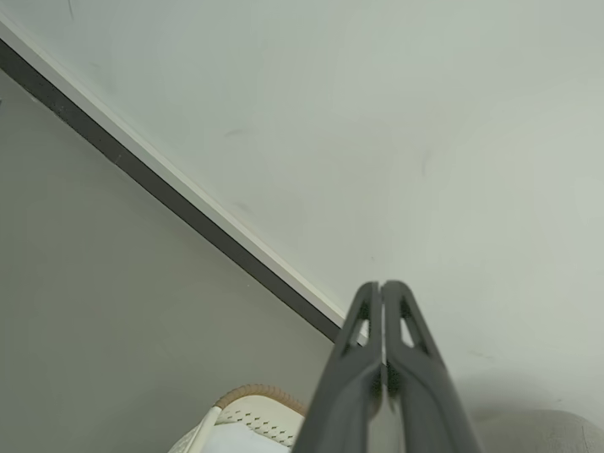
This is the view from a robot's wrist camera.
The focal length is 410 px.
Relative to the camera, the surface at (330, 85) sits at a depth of 551 mm.
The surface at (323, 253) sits 695 mm from the camera.
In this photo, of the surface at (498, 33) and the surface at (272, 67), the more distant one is the surface at (272, 67).
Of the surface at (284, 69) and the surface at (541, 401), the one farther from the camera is the surface at (541, 401).
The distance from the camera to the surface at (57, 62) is 650 mm.
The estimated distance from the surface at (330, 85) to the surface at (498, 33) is 213 mm.
